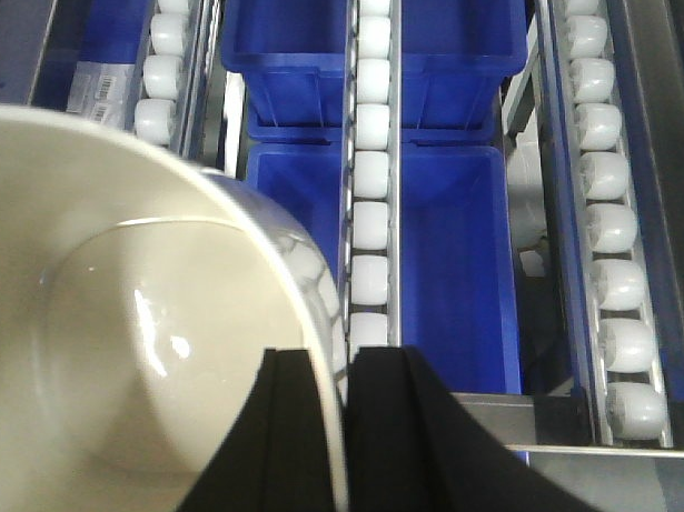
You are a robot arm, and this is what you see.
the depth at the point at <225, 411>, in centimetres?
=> Estimated at 18 cm.
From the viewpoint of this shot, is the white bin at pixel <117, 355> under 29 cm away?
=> Yes
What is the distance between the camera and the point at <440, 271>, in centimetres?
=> 87 cm from the camera.
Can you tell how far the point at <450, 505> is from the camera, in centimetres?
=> Estimated at 7 cm.
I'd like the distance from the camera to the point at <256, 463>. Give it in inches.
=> 3 in, roughly.
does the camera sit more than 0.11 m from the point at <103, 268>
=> Yes
